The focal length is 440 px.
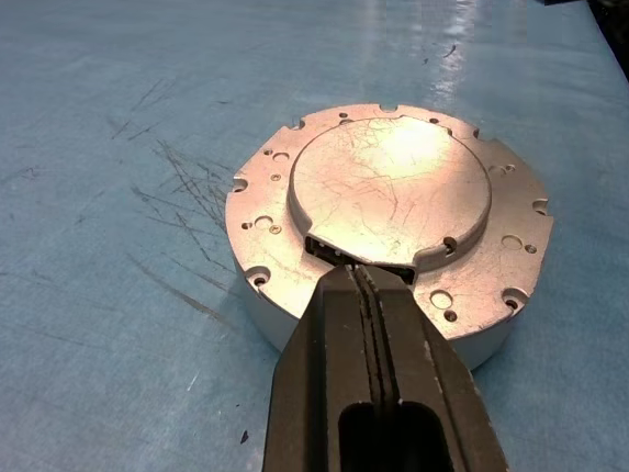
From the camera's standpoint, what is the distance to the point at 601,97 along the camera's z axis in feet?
0.856

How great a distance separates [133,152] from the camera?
21.1 centimetres

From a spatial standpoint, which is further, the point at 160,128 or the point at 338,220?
the point at 160,128

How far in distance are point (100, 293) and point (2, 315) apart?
30mm

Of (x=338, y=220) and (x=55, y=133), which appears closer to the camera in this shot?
(x=338, y=220)

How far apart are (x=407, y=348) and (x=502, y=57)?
302 mm

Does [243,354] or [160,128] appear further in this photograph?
[160,128]

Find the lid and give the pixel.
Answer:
[392, 189]

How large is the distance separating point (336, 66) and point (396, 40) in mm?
69

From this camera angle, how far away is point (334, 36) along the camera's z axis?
331mm

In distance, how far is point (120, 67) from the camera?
0.928ft

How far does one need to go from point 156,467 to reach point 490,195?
0.115m

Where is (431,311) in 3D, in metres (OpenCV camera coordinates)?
(0.029, 0.019, 0.106)

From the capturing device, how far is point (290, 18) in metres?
0.360

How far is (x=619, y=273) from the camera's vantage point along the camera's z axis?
156 millimetres

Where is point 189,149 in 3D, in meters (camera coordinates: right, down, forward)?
(-0.062, -0.042, 0.213)

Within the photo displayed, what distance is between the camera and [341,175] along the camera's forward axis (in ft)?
0.424

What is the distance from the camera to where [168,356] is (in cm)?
13.0
